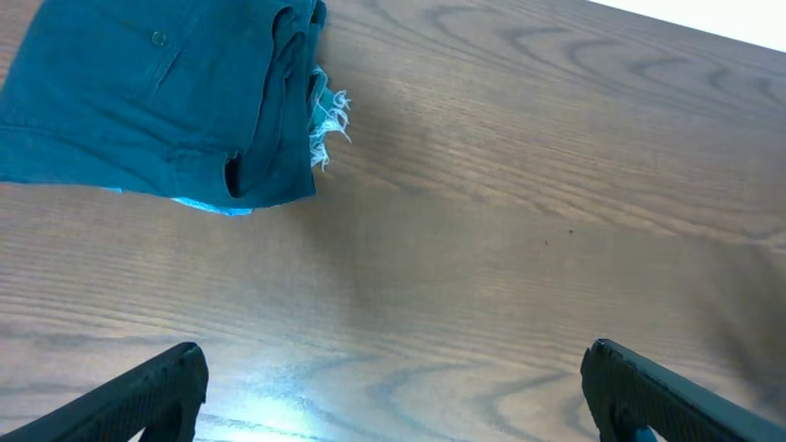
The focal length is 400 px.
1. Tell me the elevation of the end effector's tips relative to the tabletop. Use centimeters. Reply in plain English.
I'd estimate 32.2 centimeters.
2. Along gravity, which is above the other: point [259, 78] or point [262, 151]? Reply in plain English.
It's point [259, 78].
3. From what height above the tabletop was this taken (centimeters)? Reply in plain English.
The camera is at 42.1 centimeters.
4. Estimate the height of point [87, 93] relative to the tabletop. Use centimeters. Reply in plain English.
Its height is 7.5 centimeters.
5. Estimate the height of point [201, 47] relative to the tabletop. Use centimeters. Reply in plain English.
Its height is 7.5 centimeters.
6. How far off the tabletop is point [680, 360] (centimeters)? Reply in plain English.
Its height is 0.0 centimeters.
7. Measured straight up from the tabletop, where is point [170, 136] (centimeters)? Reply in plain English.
It's 8.1 centimeters up.
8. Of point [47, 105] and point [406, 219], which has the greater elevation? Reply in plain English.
Point [47, 105] is higher.
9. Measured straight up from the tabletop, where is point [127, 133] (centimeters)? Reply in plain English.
Its height is 8.9 centimeters.
